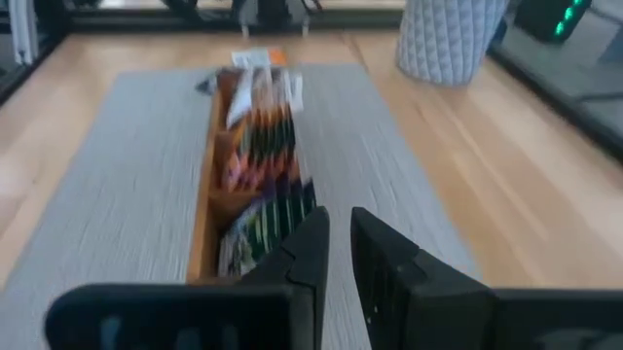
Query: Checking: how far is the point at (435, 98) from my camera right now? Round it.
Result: Roughly 0.44m from the viewpoint.
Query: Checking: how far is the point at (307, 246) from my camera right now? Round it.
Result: Roughly 0.08m from the viewpoint.
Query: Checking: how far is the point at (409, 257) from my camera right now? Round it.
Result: Roughly 0.07m from the viewpoint.
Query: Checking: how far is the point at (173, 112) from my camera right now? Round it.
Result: Roughly 0.39m from the viewpoint.
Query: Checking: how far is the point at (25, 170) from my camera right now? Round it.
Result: Roughly 0.31m from the viewpoint.
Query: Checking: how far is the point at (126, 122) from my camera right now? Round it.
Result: Roughly 0.37m from the viewpoint.
